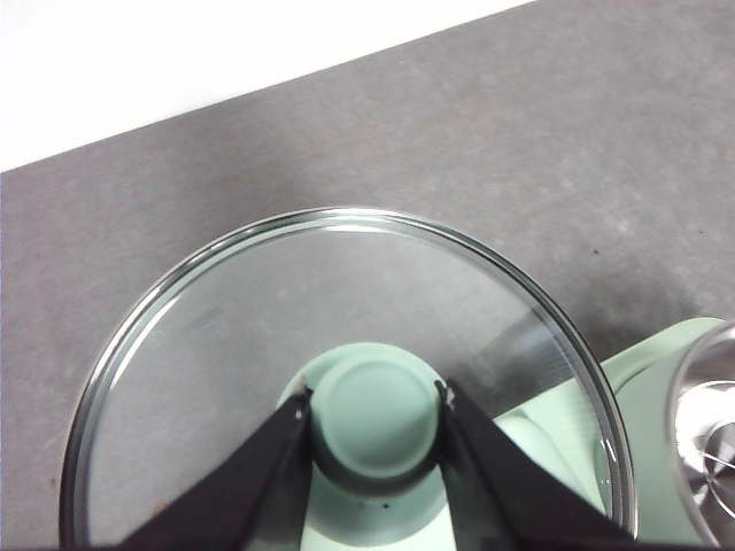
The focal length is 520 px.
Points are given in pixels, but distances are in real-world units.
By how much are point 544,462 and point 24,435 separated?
35.2cm

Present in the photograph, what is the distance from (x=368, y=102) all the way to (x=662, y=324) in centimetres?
33.3

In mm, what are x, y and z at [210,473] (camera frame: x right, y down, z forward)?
(-26, 32, 84)

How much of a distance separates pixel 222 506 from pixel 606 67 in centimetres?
60.0

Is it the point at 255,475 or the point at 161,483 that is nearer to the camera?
the point at 255,475

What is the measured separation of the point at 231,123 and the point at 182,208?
0.329ft

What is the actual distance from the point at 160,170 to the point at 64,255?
0.106 meters

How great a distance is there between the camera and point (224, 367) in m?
0.343

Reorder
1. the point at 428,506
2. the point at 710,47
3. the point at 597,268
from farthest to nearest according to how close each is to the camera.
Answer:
the point at 710,47 > the point at 597,268 > the point at 428,506

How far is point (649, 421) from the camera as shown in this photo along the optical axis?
0.281 meters

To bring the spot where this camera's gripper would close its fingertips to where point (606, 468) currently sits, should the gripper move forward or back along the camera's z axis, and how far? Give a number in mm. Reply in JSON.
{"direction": "forward", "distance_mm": 31}

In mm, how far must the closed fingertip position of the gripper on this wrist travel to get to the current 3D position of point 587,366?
77

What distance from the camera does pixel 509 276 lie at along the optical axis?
0.578ft

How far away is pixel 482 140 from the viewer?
1.647 ft

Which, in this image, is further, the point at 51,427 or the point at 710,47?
the point at 710,47

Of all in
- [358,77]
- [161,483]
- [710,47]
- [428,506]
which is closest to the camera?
[428,506]

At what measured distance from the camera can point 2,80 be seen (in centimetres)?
38.7

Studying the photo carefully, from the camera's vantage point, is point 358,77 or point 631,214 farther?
point 358,77

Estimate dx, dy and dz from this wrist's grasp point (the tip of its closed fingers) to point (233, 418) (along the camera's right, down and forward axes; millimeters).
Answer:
(-100, 70, 242)

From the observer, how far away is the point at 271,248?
171 millimetres

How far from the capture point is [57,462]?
0.364m

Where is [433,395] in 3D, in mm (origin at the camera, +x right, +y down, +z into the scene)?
(12, 26, 111)

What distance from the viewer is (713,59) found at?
1.856 feet

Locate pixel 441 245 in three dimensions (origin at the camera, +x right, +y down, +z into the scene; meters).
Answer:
(0.023, -0.011, 0.184)

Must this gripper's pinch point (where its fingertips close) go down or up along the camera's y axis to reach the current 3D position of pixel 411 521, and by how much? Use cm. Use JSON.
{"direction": "down", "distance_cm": 2.5}

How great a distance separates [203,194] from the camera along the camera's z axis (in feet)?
1.509

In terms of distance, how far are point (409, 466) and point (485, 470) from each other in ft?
0.077
